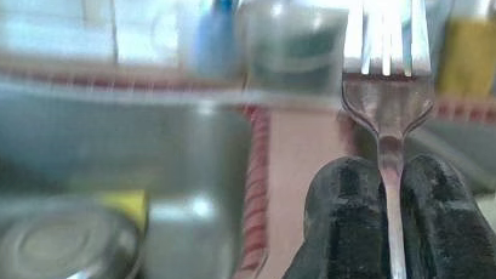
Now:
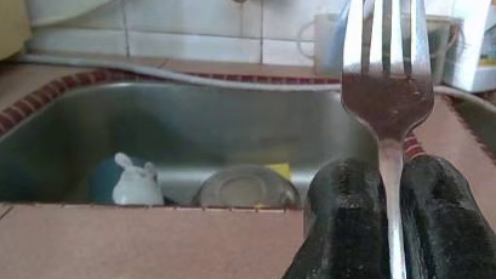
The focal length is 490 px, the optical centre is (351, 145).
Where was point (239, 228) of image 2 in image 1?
out of view
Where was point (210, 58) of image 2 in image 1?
[45, 51]
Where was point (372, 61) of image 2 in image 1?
moved
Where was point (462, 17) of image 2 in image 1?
hidden
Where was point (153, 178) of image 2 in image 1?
out of view
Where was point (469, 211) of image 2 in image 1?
on the gripper
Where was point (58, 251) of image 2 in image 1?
out of view
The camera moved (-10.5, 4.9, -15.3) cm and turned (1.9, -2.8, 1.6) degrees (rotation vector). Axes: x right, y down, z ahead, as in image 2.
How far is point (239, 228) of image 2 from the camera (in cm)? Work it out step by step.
Match in image 1: out of view, so can't triangulate
Depth ≈ 32.6 cm
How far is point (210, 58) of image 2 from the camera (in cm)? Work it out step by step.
Match in image 1: (45, 51)
Lens distortion: small
Corrected for the turn = (45, 51) rotated by (-1.9, 2.8, -1.6) degrees = (77, 78)
Shift in x = 77 - 210 = -133 px
Pixels from centre = 77 - 351 = -274 px
Depth = (focal length × move right - pixels from centre × move ahead) / shift = (490 × (-10.5) - (-274) × (-15.3)) / (-133) = (-5145 - 4192.2) / (-133) = -9337.2 / (-133) = 70.2 cm
